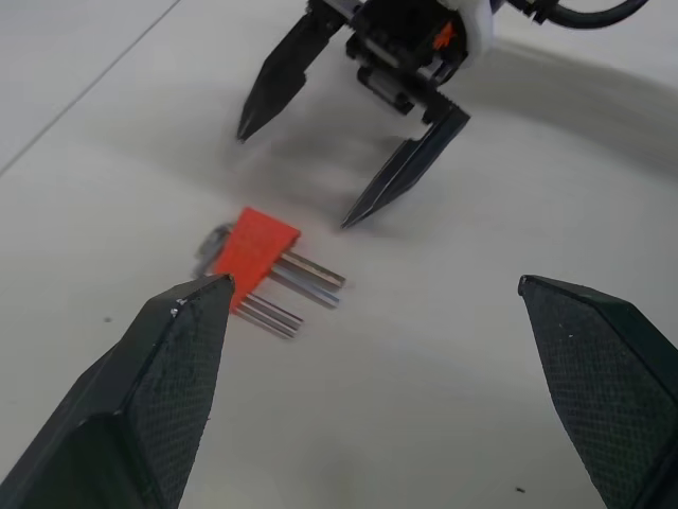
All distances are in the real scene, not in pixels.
est. distance pixel (x=545, y=18) to pixel (x=588, y=418): 15.4 centimetres.
more distant of pixel (x=302, y=228) / pixel (x=545, y=18): Pixel (x=302, y=228).
pixel (x=328, y=161) z-depth: 22.6 centimetres.
pixel (x=588, y=418)/pixel (x=373, y=305) closer to camera: Pixel (x=588, y=418).
sensor-to-pixel (x=14, y=186) distance: 21.1 centimetres.
direct distance pixel (x=14, y=186)–pixel (x=302, y=228): 15.1 centimetres.
pixel (x=657, y=357) camera distance: 6.3 centimetres.
